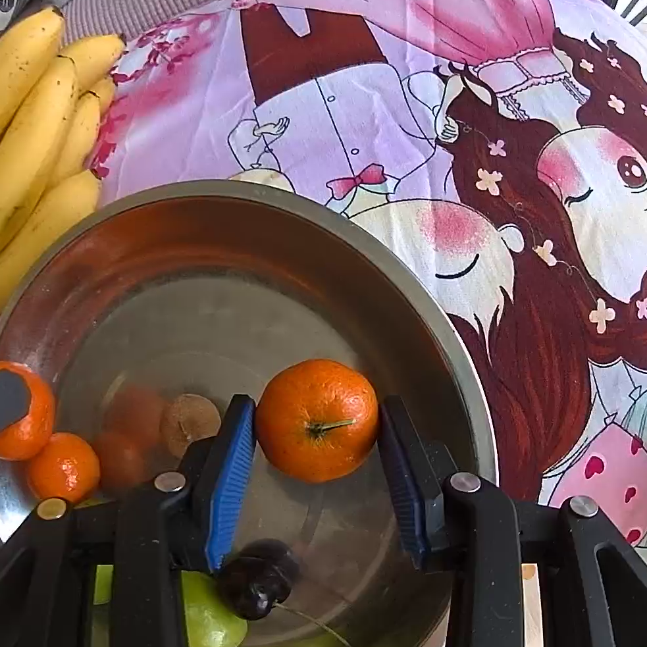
With y measured upward from the image's bottom edge, is the y of the green fruit at (214, 630) greater than the y of the tangerine at (317, 410)?
no
If the items were listed from top to bottom as they appear in the image, would the green fruit at (214, 630) come after the kiwi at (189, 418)?
yes
Suppose a gust pushed the tangerine at (317, 410) leftward in the camera's view. Would that bring it nearer to the kiwi side to side?
yes
Suppose the kiwi gets nudged to the right in the picture; would it end up more centred?
yes
For a narrow frame that holds only half the photo, left or right, which half should go in so the green fruit at (214, 630) is included?
left
